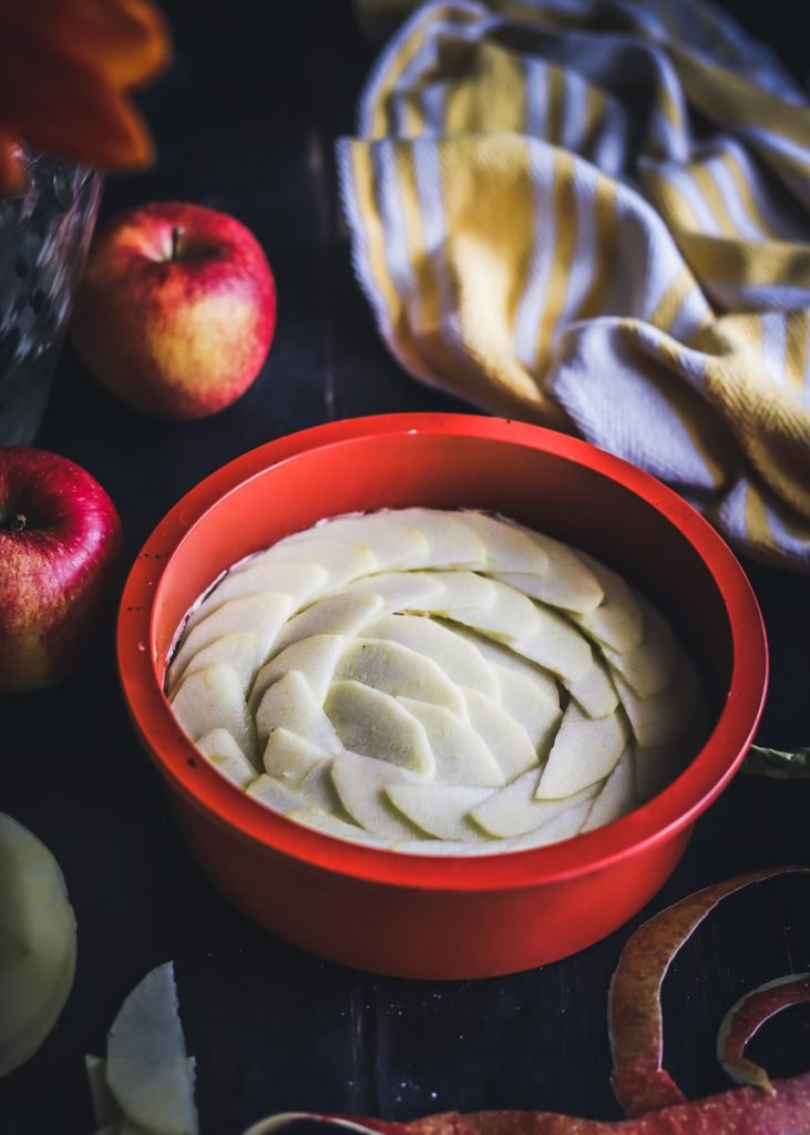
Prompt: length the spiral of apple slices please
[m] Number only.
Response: 0.167

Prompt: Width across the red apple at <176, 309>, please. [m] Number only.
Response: 0.073

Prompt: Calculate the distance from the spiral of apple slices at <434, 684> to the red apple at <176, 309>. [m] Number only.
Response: 0.182

